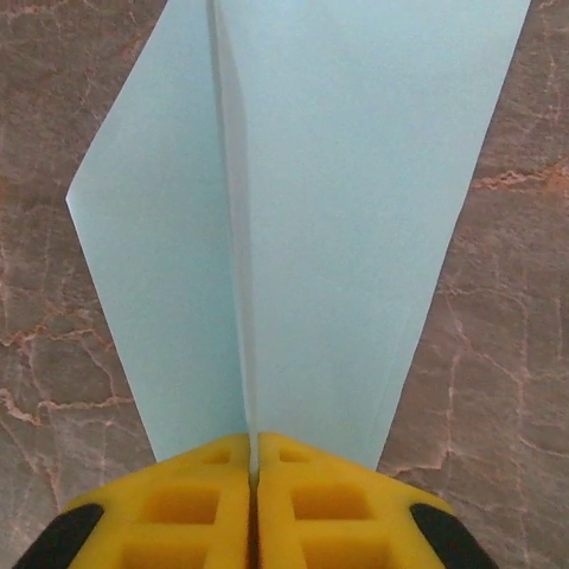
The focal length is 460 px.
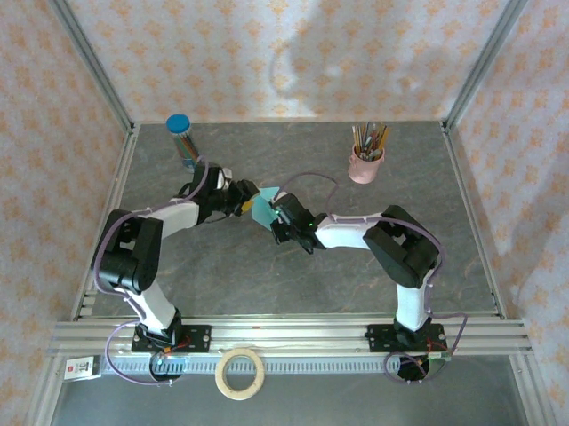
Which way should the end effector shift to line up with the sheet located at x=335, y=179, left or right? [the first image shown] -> Right
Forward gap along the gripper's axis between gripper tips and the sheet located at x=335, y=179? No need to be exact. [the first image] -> 5 centimeters
